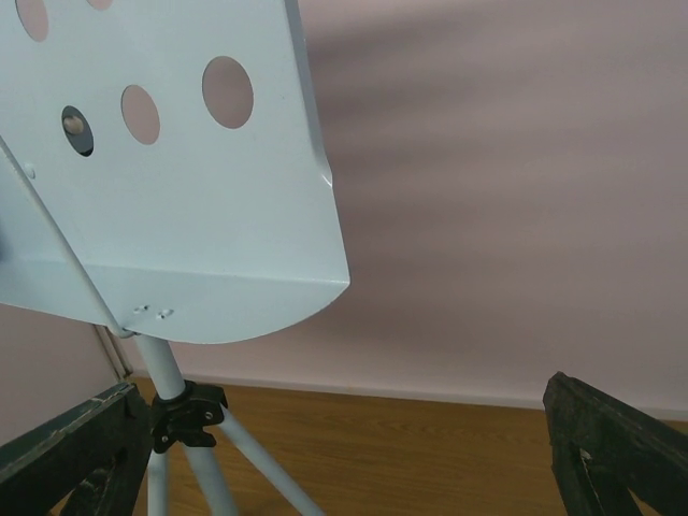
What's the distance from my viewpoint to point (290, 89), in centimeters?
10.9 centimeters.
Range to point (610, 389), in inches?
23.5 inches.
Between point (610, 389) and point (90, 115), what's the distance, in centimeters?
69.1 centimeters.
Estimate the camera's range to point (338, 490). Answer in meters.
0.556 meters.
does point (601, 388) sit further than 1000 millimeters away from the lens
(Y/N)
N.
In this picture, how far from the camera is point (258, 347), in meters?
0.793 meters.
